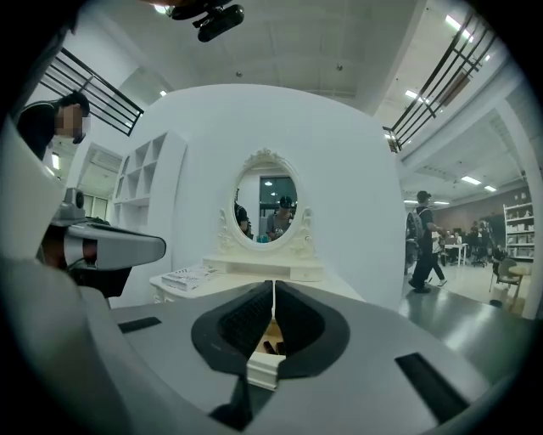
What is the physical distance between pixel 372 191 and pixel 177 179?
1.623 meters

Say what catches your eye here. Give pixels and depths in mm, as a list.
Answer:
- table (254, 274): 738 mm

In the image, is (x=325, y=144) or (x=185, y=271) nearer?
(x=185, y=271)

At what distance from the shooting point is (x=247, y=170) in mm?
908

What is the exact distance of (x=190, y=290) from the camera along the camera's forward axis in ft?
1.444

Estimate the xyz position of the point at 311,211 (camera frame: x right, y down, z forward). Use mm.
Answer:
(237, -46, 807)

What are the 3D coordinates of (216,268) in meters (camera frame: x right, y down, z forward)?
(-0.353, 0.307, 0.709)

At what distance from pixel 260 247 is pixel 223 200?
43.9 centimetres

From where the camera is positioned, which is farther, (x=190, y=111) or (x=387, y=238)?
(x=190, y=111)

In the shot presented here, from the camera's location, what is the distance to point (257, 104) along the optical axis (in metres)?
0.983

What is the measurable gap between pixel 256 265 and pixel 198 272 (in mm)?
333

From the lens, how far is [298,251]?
30.32 inches

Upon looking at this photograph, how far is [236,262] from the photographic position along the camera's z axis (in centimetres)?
71.2

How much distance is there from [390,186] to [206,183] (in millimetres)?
1443

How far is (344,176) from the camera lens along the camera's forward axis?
0.812 m

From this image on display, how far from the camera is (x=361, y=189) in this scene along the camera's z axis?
0.787 metres

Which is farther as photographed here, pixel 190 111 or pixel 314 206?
pixel 190 111

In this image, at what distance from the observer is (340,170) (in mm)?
819
